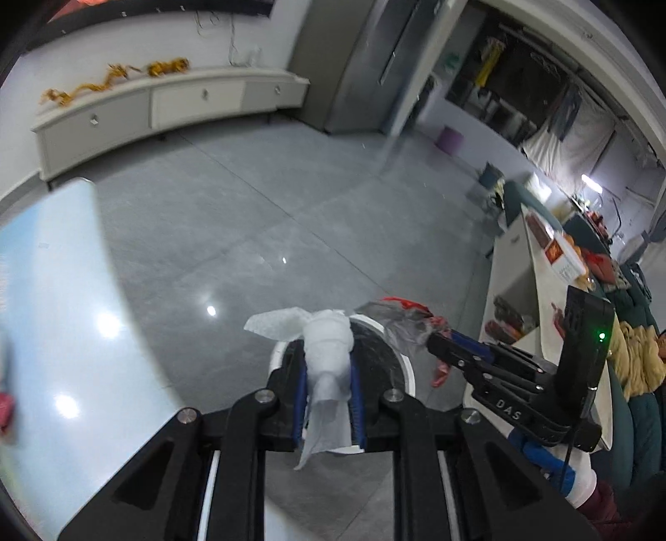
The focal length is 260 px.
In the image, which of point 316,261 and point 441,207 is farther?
point 441,207

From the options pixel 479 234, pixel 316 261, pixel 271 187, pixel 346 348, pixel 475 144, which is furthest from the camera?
pixel 475 144

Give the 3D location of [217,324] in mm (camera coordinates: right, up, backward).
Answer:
(-298, -117, -627)

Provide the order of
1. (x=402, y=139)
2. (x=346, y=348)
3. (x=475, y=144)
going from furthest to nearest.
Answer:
(x=475, y=144)
(x=402, y=139)
(x=346, y=348)

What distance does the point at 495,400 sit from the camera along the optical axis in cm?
12.5

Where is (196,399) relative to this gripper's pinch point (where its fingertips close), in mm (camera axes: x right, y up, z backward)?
(-310, -244, -362)

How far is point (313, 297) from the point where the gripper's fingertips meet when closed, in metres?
0.654

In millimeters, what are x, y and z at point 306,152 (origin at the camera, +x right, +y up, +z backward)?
(-140, 783, -1419)

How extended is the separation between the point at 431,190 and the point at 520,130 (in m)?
2.563

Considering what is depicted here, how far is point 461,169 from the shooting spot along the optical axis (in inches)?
103.94

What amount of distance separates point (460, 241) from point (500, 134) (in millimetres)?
2857

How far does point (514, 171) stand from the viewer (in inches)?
108.27

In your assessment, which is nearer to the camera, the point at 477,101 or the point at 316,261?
the point at 316,261

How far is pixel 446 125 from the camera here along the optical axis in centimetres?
295.5

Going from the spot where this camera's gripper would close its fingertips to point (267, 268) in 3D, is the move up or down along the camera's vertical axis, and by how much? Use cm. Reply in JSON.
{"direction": "up", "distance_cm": 7.2}

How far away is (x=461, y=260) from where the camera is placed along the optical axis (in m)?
1.227

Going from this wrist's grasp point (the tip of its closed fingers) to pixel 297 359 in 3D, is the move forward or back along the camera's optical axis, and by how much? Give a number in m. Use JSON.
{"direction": "back", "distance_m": 0.032}

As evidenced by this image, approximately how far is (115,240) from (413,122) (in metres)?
3.608

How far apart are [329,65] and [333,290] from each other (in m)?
1.651

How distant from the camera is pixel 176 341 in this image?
557 millimetres

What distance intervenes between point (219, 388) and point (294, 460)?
24.5 centimetres

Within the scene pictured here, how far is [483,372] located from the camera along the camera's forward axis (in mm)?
150

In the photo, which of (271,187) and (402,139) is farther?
(402,139)

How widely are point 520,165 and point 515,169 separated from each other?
3.98 inches

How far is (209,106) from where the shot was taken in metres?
1.092

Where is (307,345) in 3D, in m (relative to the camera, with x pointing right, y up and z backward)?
(-0.009, -0.027, -0.105)

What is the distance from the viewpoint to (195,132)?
1.231 meters
